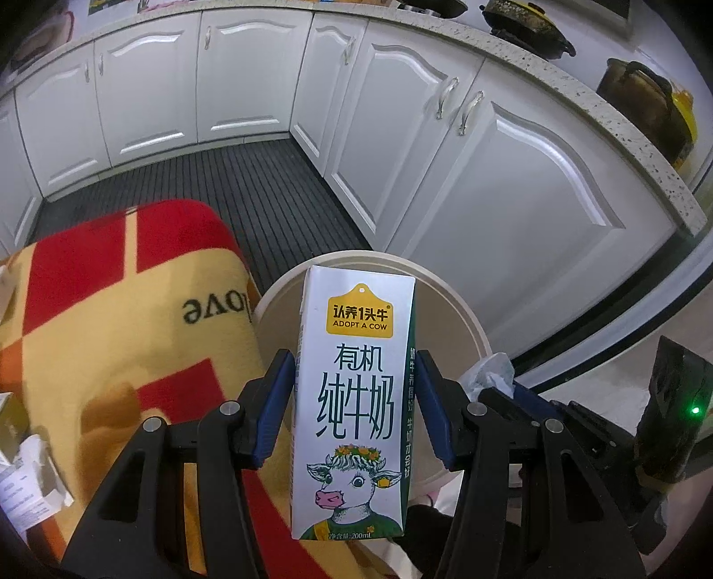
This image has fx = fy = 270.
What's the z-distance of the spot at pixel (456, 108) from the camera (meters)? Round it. Around 0.44 m.
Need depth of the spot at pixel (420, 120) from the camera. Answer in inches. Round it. The spot at pixel (420, 120) sits about 21 in away.
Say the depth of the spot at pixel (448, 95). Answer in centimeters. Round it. It's 44 cm away.
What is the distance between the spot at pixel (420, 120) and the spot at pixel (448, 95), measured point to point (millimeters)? Just about 101 mm.
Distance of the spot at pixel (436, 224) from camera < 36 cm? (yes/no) No
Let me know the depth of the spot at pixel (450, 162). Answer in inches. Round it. It's about 20 in away.
